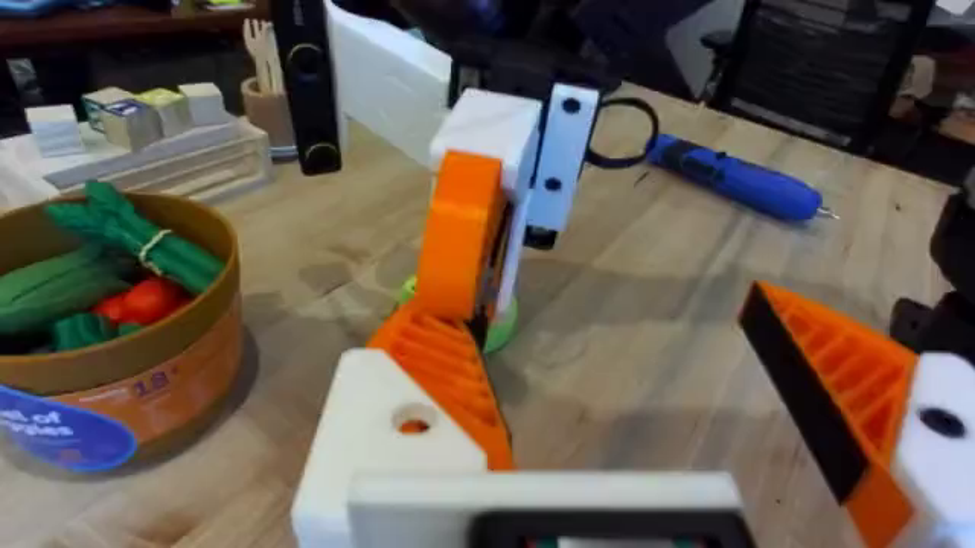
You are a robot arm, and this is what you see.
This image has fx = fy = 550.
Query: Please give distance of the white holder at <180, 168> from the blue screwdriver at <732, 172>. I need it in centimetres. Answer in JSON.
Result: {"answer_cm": 56.9}
